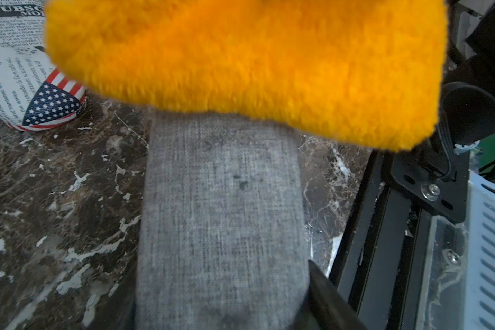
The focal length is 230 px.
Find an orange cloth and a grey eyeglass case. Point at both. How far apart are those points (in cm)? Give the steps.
Orange cloth: pixel (254, 43), depth ≈ 7.1 cm
Grey eyeglass case: pixel (221, 222), depth ≈ 7.6 cm
Gap across the image ≈ 5.4 cm
Depth gap = 7.6 - 7.1 = 0.5 cm
Total distance = sqrt(gap across the image^2 + depth gap^2) = sqrt(5.4^2 + 0.5^2) = 5.4 cm
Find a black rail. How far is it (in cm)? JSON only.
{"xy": [372, 257], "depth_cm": 18.1}
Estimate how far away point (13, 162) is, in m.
0.17
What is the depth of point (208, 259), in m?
0.07
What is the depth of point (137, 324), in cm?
6.9
